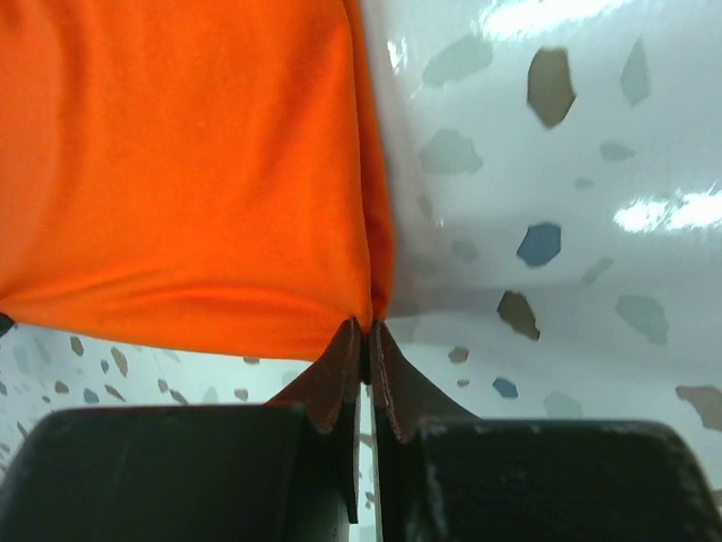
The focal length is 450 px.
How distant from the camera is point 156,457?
0.103 ft

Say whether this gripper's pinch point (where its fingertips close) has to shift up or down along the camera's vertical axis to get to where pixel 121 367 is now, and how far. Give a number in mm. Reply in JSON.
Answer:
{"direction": "down", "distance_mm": 36}

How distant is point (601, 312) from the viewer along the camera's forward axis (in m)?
0.138

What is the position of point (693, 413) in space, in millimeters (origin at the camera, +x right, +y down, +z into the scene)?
(102, 43, 139)

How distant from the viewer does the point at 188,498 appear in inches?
1.17

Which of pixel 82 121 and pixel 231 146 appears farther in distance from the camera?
pixel 82 121

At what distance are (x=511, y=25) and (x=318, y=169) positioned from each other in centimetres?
7.0

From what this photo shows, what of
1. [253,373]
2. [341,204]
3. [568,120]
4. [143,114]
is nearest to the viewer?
[568,120]

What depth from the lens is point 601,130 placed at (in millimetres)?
120

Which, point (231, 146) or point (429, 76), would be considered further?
point (231, 146)

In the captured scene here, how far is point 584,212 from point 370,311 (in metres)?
0.074

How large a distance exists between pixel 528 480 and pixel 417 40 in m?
0.130

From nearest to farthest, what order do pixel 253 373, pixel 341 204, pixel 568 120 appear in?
pixel 568 120 → pixel 341 204 → pixel 253 373

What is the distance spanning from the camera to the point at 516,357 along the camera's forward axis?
0.157m

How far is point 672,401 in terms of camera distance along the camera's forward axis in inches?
5.51

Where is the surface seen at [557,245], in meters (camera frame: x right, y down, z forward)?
(0.058, -0.010, 0.136)

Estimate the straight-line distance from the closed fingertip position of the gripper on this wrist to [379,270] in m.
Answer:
0.022

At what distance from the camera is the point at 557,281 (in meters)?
0.140

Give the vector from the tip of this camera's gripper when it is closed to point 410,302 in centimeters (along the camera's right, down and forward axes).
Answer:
(1.6, -0.9, 1.6)

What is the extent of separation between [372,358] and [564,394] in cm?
8.2

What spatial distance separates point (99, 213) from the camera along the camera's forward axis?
19.0cm

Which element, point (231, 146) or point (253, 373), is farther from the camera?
point (253, 373)

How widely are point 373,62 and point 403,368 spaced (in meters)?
0.095

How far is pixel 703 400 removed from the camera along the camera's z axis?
136 mm

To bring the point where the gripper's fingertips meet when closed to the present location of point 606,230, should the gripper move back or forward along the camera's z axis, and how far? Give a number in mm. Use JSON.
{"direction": "back", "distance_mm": 21}

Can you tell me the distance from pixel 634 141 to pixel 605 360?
0.069 metres

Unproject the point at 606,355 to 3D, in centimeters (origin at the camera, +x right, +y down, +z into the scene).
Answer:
(7.7, 2.5, 14.3)
